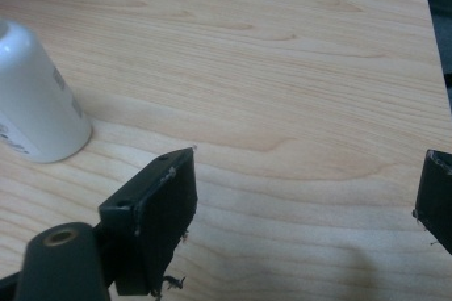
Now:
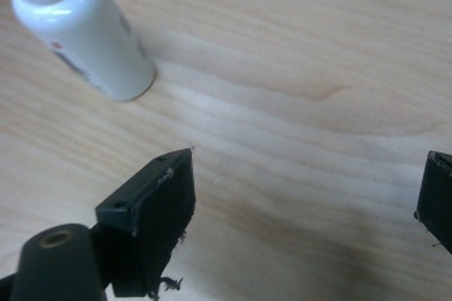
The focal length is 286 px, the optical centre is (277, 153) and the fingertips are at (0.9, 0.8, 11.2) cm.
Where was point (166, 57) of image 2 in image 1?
[106, 118]
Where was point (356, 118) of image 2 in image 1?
[305, 166]
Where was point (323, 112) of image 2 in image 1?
[272, 162]
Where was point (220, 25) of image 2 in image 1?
[165, 89]
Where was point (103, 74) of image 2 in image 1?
[27, 130]
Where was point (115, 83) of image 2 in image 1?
[42, 141]
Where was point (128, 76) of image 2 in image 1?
[58, 134]
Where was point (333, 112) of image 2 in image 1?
[281, 162]
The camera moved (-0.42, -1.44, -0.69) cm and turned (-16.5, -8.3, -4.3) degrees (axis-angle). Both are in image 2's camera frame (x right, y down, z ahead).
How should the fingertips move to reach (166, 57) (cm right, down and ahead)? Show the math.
Same point in image 1: (106, 118)
Lens distortion: small
Corrected for the turn = (106, 118) rotated by (16.5, 8.3, 4.3) degrees = (153, 23)
Disparity in y = 23 − 57 = -34 px
Pixels from centre = 23 − 153 = -130 px
Depth = (focal length × move down − pixels from centre × move ahead) ÷ disparity = (286 × (-1.44) − (-130) × (-0.69)) ÷ (-34) = (-411.84 − 89.7) ÷ (-34) = -501.54 ÷ (-34) = 14.8 cm
Right of the camera = (x − centre x) × depth ÷ focal length = (166 − 277) × 14.8 ÷ 286 = -5.7 cm
Down from the camera = (y − centre y) × depth ÷ focal length = (57 − 153) × 14.8 ÷ 286 = -5.0 cm
Offset = (right, down, depth) − fingertips = (-5.7, -5.0, 14.8) − (0.9, 0.8, 11.2) = (-6.6, -5.8, 3.6) cm
Is that point where the fingertips would close? no
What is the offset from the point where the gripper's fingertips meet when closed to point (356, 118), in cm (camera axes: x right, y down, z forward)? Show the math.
Same point in image 1: (305, 166)
Lens distortion: small
Corrected for the turn = (305, 166) rotated by (16.5, 8.3, 4.3) degrees = (352, 85)
Disparity in y = 85 − 118 = -33 px
Pixels from centre = 85 − 153 = -68 px
Depth = (focal length × move down − pixels from centre × move ahead) ÷ disparity = (286 × (-1.44) − (-68) × (-0.69)) ÷ (-33) = (-411.84 − 46.92) ÷ (-33) = -458.76 ÷ (-33) = 13.9 cm
Right of the camera = (x − centre x) × depth ÷ focal length = (356 − 277) × 13.9 ÷ 286 = 3.8 cm
Down from the camera = (y − centre y) × depth ÷ focal length = (118 − 153) × 13.9 ÷ 286 = -1.7 cm
Offset = (right, down, depth) − fingertips = (3.8, -1.7, 13.9) − (0.9, 0.8, 11.2) = (2.9, -2.5, 2.7) cm
Is that point where the fingertips would close? no
